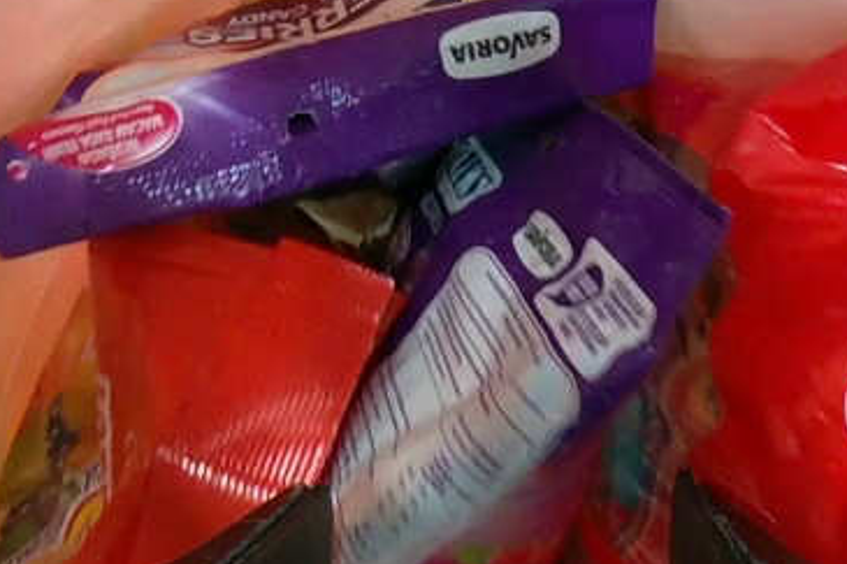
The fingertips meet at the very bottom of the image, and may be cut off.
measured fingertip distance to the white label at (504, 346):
3.4 centimeters.
